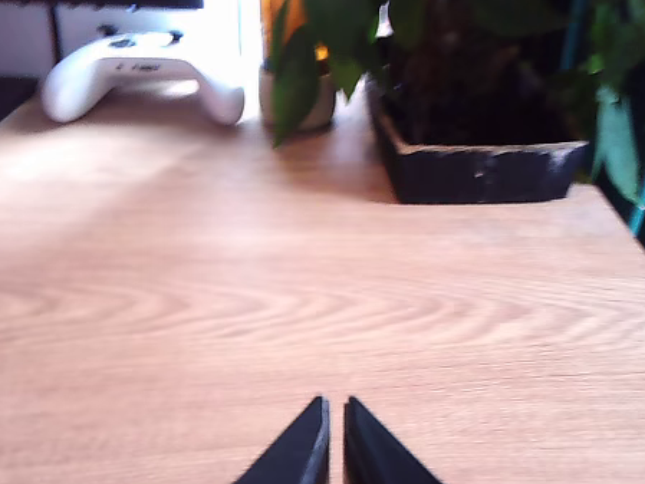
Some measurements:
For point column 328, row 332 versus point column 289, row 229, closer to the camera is point column 328, row 332.
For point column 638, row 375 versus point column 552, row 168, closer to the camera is point column 638, row 375.
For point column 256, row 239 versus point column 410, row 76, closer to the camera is point column 256, row 239.
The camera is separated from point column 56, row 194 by 0.43 m.
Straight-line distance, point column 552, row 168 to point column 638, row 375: 0.16 m.
